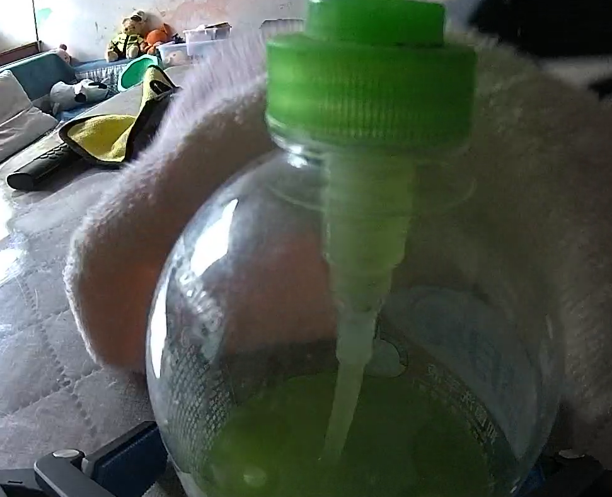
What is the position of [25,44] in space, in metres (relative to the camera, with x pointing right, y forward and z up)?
(-1.828, 2.459, 1.407)

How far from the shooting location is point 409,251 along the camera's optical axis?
8.0cm

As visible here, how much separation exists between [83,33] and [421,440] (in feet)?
10.008

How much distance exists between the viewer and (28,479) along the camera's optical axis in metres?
0.083

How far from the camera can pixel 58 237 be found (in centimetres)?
30.0

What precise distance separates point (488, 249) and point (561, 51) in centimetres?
5.5

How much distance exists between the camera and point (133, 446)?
10.9 centimetres

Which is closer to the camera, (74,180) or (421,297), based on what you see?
(421,297)

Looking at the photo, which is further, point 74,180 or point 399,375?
point 74,180

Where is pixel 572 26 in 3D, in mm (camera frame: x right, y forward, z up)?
(59, 84, 52)

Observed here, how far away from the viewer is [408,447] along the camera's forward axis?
80 mm

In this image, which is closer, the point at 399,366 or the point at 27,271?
the point at 399,366

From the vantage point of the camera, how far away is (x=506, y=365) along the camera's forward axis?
3.21 inches

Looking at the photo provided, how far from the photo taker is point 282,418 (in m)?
0.083

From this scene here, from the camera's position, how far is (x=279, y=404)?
0.083 m

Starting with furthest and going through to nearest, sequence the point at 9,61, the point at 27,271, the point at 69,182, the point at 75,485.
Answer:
the point at 9,61, the point at 69,182, the point at 27,271, the point at 75,485

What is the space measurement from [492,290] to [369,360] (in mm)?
27

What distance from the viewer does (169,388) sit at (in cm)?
9.0

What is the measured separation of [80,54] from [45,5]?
442 mm

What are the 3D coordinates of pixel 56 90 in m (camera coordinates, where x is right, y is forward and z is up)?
(-1.330, 2.155, 0.888)

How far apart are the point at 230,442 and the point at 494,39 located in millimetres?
102

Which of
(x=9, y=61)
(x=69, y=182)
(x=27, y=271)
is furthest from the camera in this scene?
(x=9, y=61)

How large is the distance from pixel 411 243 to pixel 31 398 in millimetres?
179
